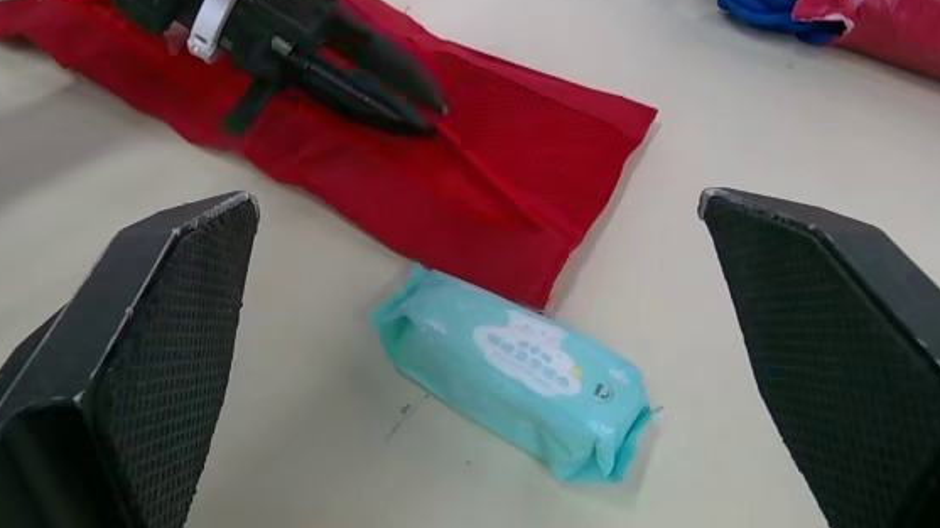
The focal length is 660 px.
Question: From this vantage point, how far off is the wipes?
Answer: Approx. 8.8 in

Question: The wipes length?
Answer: Approx. 3.9 in

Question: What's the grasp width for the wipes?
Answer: Approx. 1.8 in

